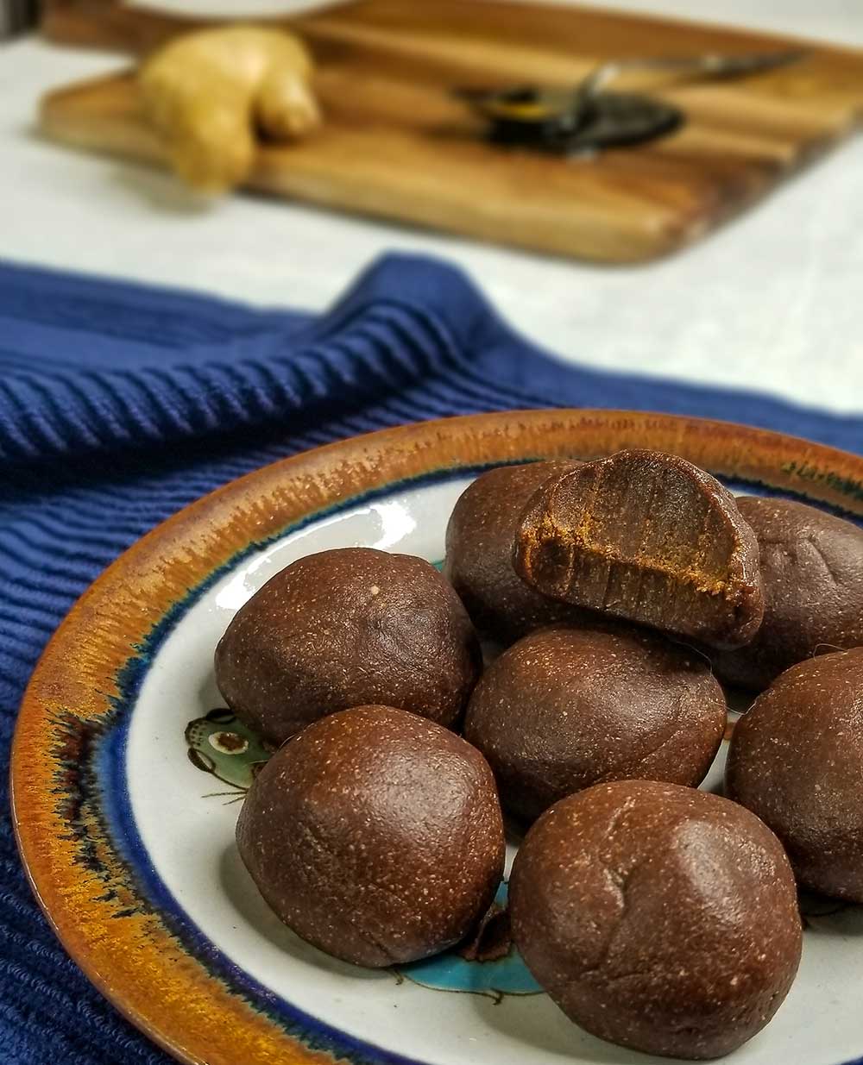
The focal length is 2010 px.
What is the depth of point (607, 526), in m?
0.323
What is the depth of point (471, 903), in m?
0.297
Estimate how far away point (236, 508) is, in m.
0.358
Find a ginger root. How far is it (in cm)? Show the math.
Position in the image: (226, 100)
Edges: (162, 134), (309, 58)
Size in pixels = √((309 − 162)² + (134 − 58)²) = 165 px
Physical size ≈ 4.9 cm
Distance from the camera = focal length × physical size / size in pixels = 2010 × 4.9 / 165 = 59.7 cm
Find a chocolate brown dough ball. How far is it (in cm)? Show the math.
Position in the image: (375, 836)
Edges: (249, 789), (499, 883)
Size in pixels = √((499 − 249)² + (883 − 789)²) = 267 px
Physical size ≈ 3.9 cm
Distance from the camera = focal length × physical size / size in pixels = 2010 × 3.9 / 267 = 29.4 cm
